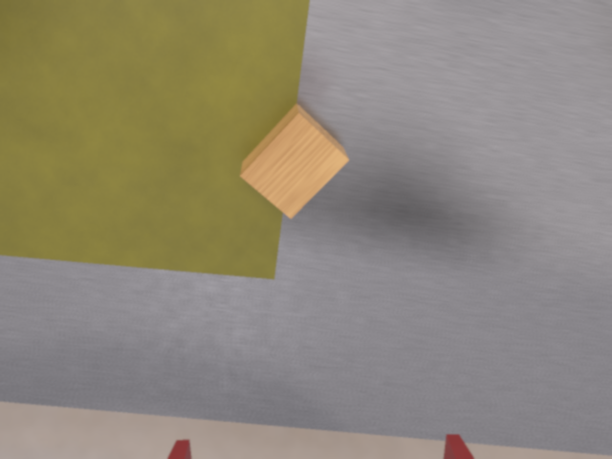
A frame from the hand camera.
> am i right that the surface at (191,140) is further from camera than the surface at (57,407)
No.
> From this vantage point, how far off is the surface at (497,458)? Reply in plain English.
In camera coordinates, the surface at (497,458) has a depth of 576 millimeters.
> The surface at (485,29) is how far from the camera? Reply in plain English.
The image puts the surface at (485,29) at a depth of 347 millimeters.
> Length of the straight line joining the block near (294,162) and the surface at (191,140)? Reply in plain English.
The surface at (191,140) lies at a distance from the block near (294,162) of about 77 millimeters.
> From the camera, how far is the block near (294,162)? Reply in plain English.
The camera sees the block near (294,162) at a depth of 342 millimeters.
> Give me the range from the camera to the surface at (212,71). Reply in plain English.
The camera is separated from the surface at (212,71) by 347 millimeters.
